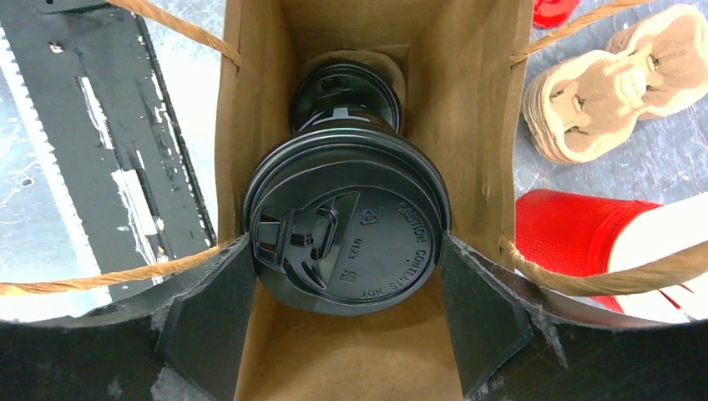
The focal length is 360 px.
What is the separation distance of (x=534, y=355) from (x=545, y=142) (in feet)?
1.234

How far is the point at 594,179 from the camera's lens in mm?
472

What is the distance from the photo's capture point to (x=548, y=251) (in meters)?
0.379

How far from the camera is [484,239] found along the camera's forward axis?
16.4 centimetres

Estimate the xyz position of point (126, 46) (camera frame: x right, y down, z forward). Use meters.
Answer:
(-0.225, -0.155, 0.356)

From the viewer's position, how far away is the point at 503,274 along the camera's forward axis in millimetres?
100

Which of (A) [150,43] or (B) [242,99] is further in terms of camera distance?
(A) [150,43]

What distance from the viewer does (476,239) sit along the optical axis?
172mm

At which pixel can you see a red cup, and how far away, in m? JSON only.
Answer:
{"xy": [576, 234], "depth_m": 0.346}

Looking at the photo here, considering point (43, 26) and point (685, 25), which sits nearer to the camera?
point (43, 26)

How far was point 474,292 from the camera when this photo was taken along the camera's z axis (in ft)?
0.335

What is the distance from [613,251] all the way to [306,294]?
290 mm

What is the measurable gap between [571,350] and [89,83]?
43.8 centimetres

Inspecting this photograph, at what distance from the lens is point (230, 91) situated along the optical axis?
0.481 ft

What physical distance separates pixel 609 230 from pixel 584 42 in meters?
0.266

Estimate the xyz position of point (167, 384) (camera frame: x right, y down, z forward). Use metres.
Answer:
(-0.038, 0.037, 0.073)

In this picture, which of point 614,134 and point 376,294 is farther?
point 614,134

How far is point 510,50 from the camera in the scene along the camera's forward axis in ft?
0.490
